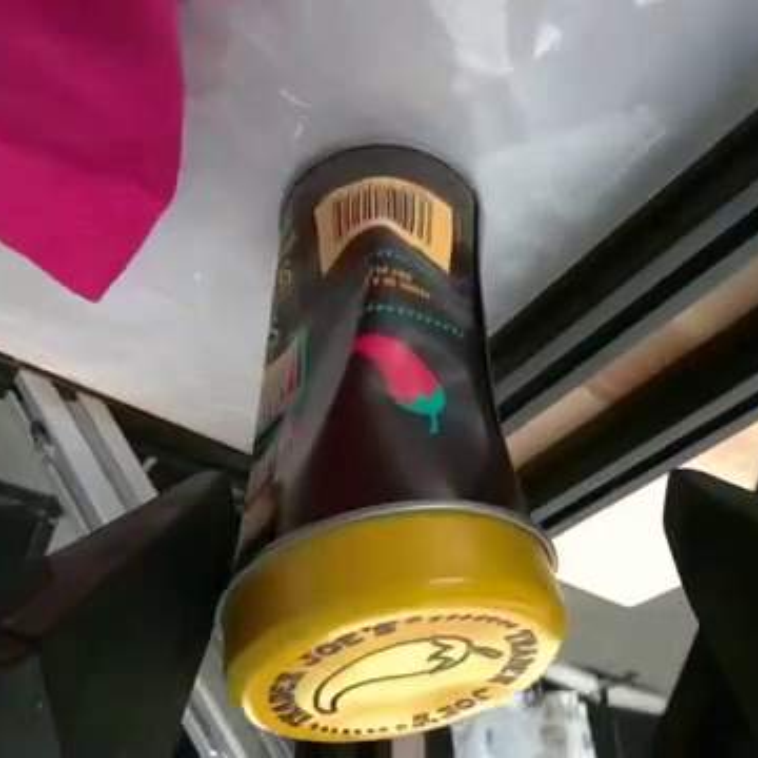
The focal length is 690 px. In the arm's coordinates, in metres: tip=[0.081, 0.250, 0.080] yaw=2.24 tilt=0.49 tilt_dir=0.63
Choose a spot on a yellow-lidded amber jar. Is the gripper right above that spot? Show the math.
Yellow-lidded amber jar: pixel (380, 445)
Where the gripper would land: (453, 498)
Offset right in the image ≈ -0.012 m
Offset up in the image ≈ 0.016 m
Image right, in the arm's axes = (cos(yaw), sin(yaw)) = (cos(2.24), sin(2.24)) = (-0.620, 0.784)
Image up, in the arm's axes = (-sin(yaw), cos(yaw)) = (-0.784, -0.620)
Move = offset right × image right + offset up × image up = -0.012 × (-0.620, 0.784) + 0.016 × (-0.784, -0.620) = (-0.005, -0.019) m
New position = tip + move = (0.081, 0.250) + (-0.005, -0.019) = (0.076, 0.231) m
Distance to move = √((-0.005)² + (-0.019)²) = 0.01965 m
Lined up (within 0.02 m)? 0.01965 < 0.02, so yes
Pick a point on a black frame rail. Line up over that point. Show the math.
Black frame rail: pixel (704, 384)
Where the gripper would land: (453, 498)
Offset right in the image ≈ 0.082 m
Offset up in the image ≈ -0.058 m (measured in the arm's xy plane; from this camera angle, the point appears above the landing spot)
Image right, in the arm's axes = (cos(yaw), sin(yaw)) = (cos(2.24), sin(2.24)) = (-0.620, 0.784)
Image up, in the arm's axes = (-sin(yaw), cos(yaw)) = (-0.784, -0.620)
Move = offset right × image right + offset up × image up = 0.082 × (-0.620, 0.784) + (-0.058) × (-0.784, -0.620) = (-0.005, 0.100) m
New position = tip + move = (0.081, 0.250) + (-0.005, 0.100) = (0.076, 0.350) m
Distance to move = √((-0.005)² + 0.100²) = 0.100 m
Lined up before the move (within 0.02 m)? 0.100 ≥ 0.02, so no
